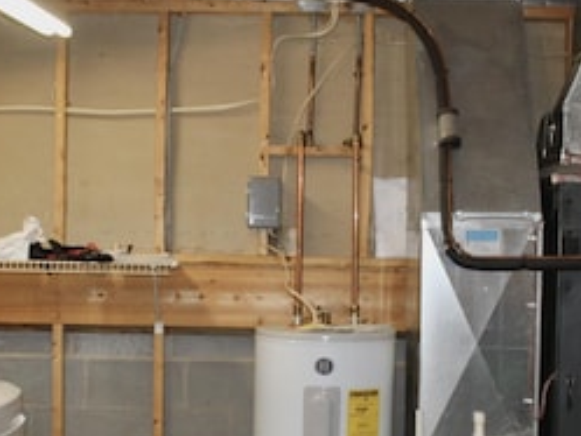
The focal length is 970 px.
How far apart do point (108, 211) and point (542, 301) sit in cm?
184

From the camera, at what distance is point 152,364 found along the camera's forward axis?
4161 mm

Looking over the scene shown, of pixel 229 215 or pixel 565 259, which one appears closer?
pixel 565 259

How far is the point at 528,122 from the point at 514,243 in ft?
1.67

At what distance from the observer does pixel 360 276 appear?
13.5ft

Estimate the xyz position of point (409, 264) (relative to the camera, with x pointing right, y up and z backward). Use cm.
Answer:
(49, -20, -405)

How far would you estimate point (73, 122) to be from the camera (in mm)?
4213

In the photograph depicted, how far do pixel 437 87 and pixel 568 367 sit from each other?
1163 mm

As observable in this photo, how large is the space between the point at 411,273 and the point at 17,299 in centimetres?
166

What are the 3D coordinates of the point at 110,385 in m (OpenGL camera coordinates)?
(-0.79, -0.73, -4.16)

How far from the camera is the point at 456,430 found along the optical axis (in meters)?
3.58

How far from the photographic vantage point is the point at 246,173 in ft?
13.9

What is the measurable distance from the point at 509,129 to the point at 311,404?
1293mm

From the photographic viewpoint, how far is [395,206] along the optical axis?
13.9 ft

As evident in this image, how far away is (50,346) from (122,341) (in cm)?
32

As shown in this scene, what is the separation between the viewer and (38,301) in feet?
13.3

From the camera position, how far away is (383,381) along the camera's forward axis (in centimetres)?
360

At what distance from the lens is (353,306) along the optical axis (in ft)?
13.3

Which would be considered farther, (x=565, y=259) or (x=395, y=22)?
(x=395, y=22)

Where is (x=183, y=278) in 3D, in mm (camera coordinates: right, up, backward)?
(-456, -259, -4081)
